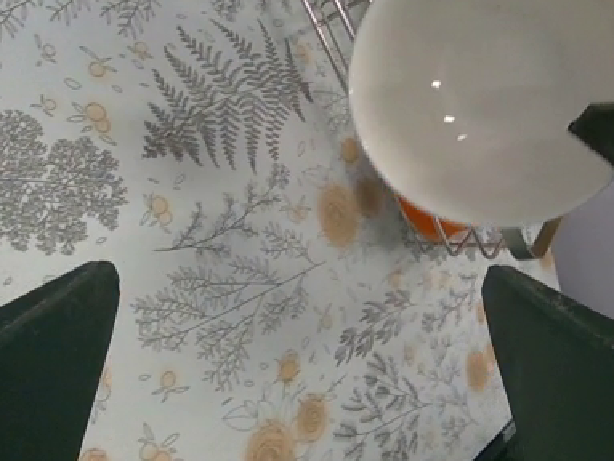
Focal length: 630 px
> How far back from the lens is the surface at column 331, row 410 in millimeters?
423 millimetres
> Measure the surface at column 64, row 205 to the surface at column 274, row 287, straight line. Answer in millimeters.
145 millimetres
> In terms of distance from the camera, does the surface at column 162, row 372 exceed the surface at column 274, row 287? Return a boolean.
False
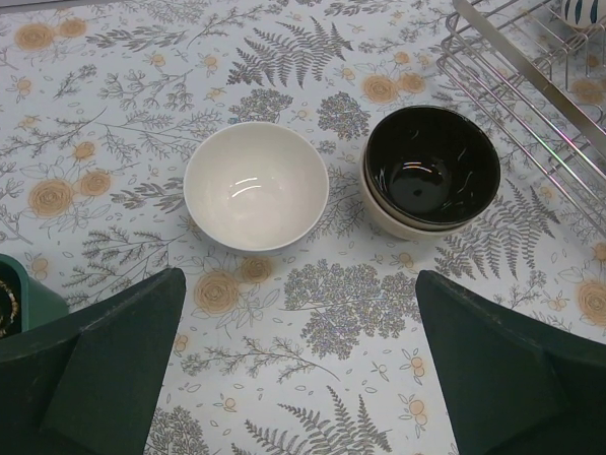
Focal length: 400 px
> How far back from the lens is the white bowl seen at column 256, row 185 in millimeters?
371 millimetres
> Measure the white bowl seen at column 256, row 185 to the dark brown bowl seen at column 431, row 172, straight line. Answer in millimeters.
164 millimetres
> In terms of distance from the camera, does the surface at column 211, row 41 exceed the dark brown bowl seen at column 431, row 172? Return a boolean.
True
